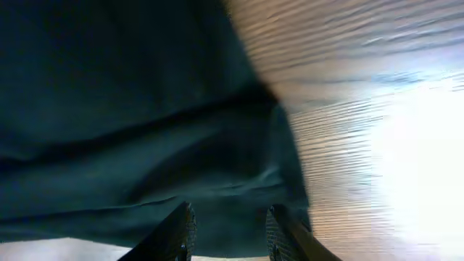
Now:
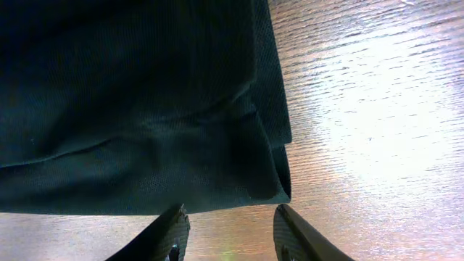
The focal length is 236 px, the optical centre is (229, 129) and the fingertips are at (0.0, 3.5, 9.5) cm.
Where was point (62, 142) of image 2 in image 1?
[145, 195]
